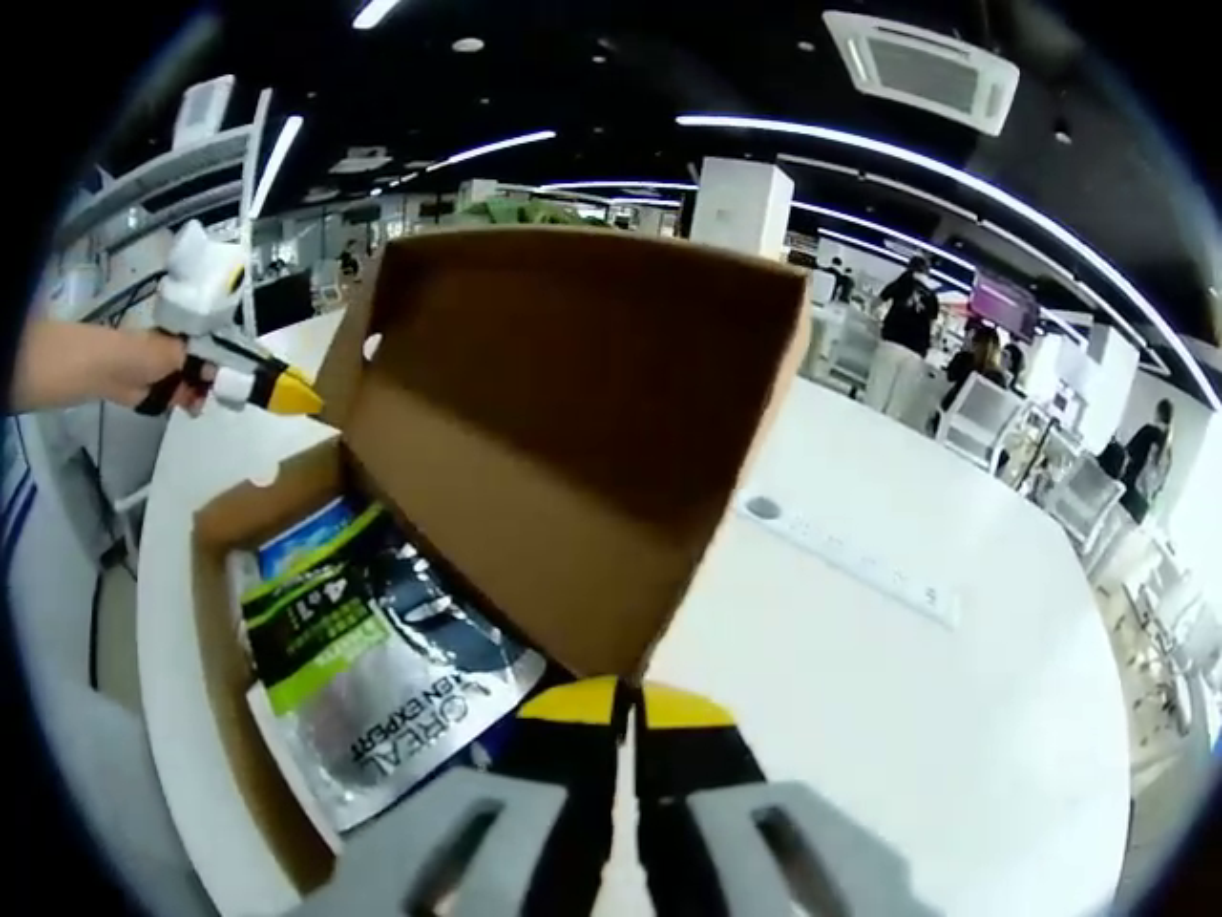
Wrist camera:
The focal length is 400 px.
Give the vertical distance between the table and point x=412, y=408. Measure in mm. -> about 136 millimeters
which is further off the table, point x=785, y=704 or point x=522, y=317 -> point x=522, y=317
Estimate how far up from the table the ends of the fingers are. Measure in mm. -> about 117 millimeters
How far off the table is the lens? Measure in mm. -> about 234 millimeters
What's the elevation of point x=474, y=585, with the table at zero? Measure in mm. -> about 84 millimeters
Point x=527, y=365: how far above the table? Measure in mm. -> about 174 millimeters
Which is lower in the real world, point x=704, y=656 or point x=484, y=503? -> point x=704, y=656
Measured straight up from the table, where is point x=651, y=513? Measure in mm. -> about 145 millimeters
